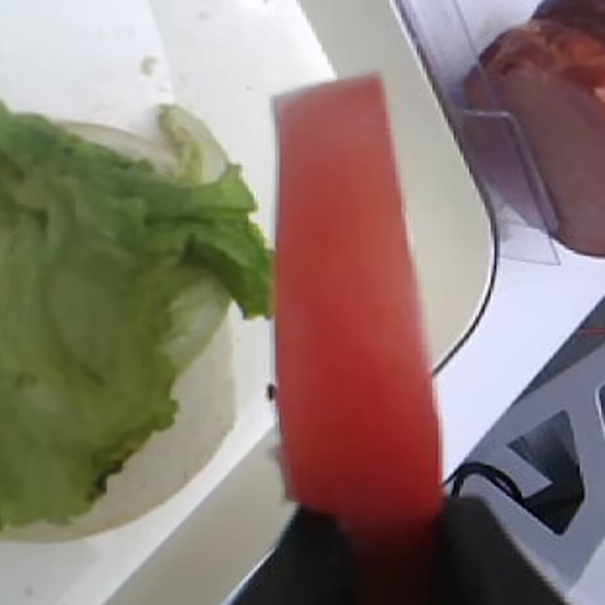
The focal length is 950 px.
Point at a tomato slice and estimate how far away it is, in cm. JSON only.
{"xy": [357, 413], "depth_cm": 10.2}
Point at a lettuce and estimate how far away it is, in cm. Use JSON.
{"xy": [68, 268], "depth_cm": 17.0}
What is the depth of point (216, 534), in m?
0.245
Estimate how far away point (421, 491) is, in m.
0.105
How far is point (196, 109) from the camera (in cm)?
22.1
